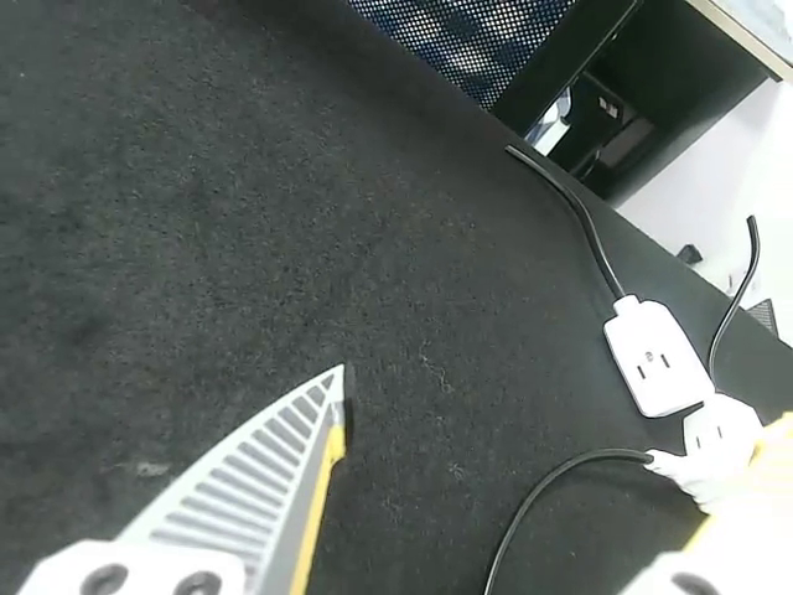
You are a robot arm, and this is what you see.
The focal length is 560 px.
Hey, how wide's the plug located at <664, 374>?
Around 3.3 centimeters.
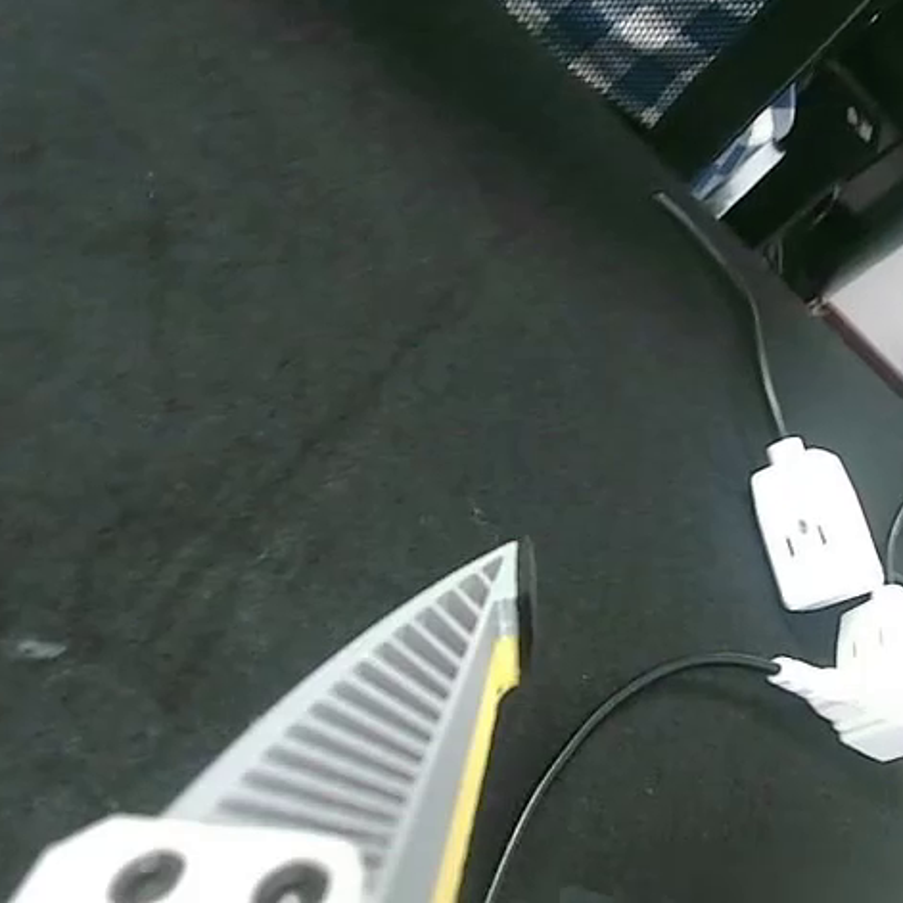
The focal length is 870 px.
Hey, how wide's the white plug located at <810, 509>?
Around 3.3 centimeters.
